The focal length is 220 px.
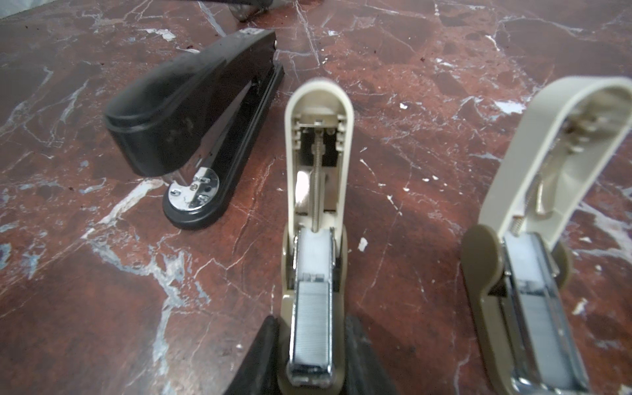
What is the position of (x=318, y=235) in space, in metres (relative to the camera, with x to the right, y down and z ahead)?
(0.005, 0.015, 0.096)

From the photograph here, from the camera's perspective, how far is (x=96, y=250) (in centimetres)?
12.3

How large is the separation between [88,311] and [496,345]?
181mm

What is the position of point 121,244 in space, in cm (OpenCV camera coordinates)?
(-10.4, 2.4, 12.5)

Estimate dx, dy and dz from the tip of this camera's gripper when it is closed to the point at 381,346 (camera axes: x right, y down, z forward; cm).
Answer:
(3.3, 0.9, 0.1)

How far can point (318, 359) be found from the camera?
7.7cm

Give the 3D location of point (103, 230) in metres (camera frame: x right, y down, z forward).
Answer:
(-0.118, 0.017, 0.129)

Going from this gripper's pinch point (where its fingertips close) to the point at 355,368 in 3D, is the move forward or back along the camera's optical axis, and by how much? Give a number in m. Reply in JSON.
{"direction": "back", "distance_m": 0.031}

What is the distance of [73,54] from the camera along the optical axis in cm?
23.5

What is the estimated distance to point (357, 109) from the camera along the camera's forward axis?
0.567ft

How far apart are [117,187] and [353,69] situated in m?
0.200

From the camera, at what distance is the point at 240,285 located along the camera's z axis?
110 millimetres

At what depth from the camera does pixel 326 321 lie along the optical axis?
83 mm

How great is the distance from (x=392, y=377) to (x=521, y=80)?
0.231 m

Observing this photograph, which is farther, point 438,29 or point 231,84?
point 438,29

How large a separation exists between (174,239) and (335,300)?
0.094m

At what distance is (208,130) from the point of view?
115 mm

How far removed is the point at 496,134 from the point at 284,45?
19.9 centimetres

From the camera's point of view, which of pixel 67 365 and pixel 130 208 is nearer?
pixel 67 365

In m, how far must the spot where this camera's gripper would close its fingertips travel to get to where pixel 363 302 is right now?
0.029

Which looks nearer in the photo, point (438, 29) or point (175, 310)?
point (175, 310)

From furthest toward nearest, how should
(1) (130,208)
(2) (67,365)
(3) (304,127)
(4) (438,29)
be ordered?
(4) (438,29), (1) (130,208), (2) (67,365), (3) (304,127)

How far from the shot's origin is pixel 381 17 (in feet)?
0.812

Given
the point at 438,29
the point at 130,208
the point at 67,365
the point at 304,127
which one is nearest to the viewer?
the point at 304,127

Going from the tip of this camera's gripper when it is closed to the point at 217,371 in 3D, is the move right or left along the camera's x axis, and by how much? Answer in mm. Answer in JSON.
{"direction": "left", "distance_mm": 37}

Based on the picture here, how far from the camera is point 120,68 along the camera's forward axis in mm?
217

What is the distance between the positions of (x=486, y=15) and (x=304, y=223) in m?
0.308
